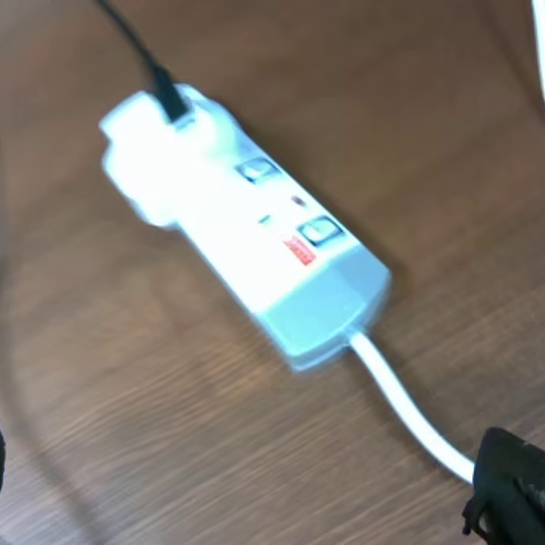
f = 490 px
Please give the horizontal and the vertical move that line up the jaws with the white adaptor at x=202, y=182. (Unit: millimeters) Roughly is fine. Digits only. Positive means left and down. (20, -8)
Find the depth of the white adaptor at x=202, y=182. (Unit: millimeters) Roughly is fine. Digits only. 254
